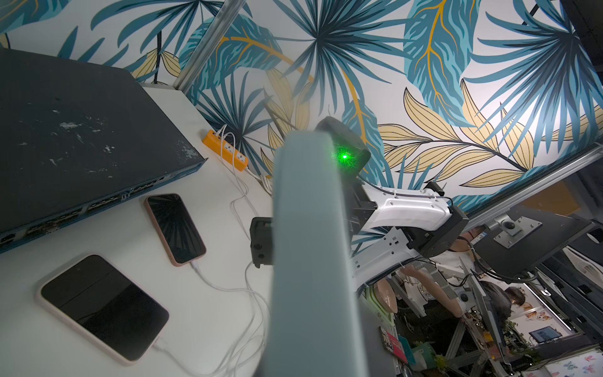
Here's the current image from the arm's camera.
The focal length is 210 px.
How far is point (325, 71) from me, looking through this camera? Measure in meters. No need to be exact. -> 0.68
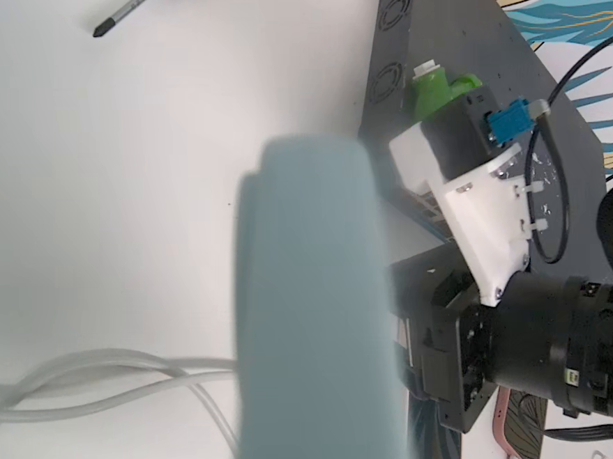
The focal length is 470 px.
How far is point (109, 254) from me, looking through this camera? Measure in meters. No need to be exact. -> 0.24
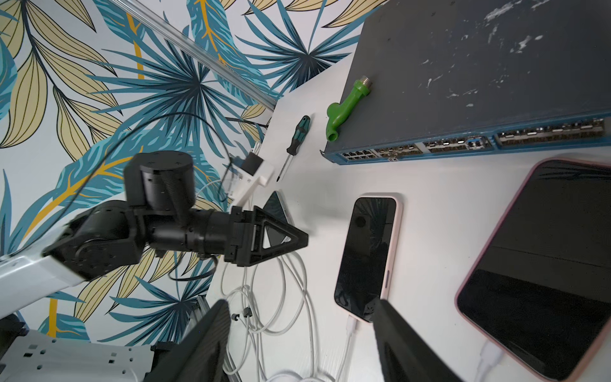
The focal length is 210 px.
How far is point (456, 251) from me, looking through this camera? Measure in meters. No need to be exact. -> 0.22
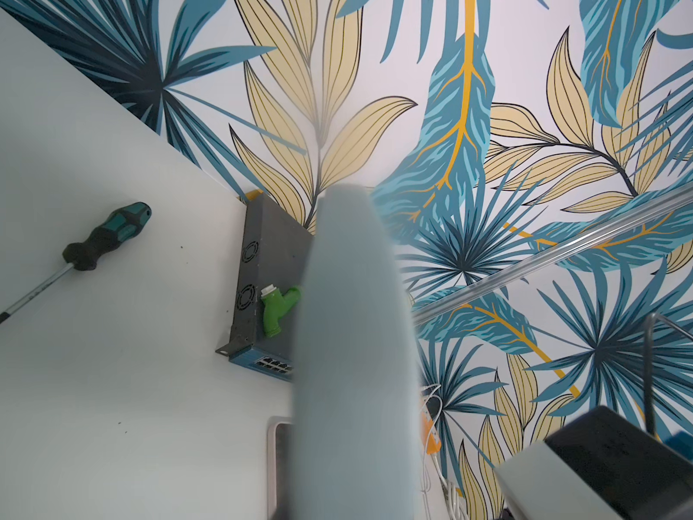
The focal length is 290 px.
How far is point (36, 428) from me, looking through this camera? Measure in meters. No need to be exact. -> 0.20
